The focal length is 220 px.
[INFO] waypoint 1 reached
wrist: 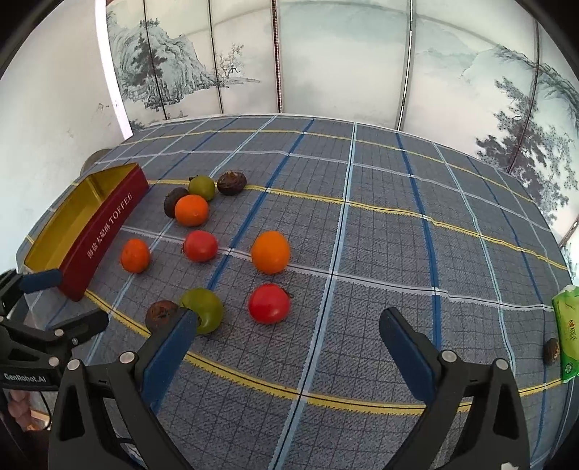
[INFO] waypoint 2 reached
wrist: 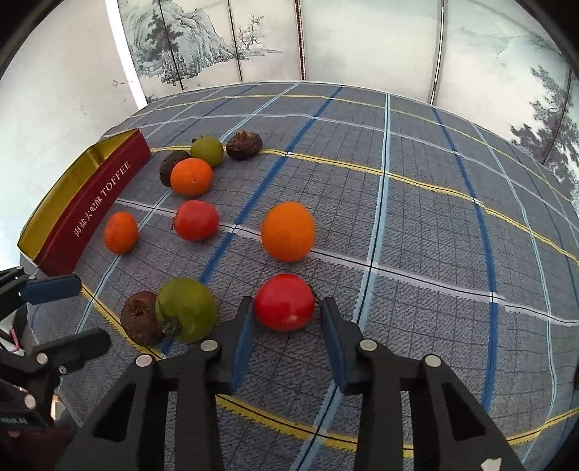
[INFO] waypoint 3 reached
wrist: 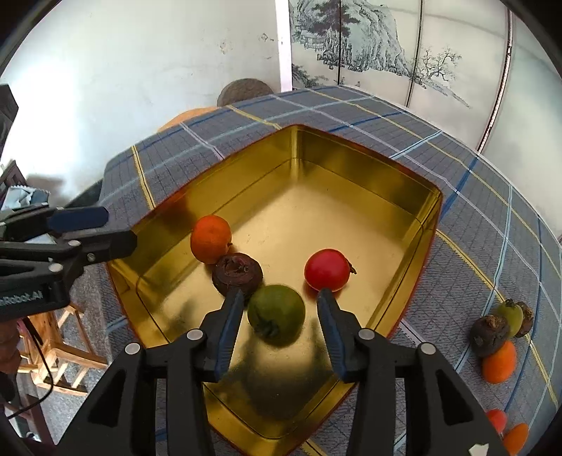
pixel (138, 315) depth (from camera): 120mm
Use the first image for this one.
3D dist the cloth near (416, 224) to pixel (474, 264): 91mm
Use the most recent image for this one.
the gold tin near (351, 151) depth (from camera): 199mm
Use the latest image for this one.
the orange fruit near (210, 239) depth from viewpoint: 149mm
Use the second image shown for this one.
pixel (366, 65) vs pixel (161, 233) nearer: pixel (161, 233)
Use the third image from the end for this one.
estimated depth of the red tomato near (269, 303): 159mm
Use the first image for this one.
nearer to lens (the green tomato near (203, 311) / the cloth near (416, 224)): the green tomato
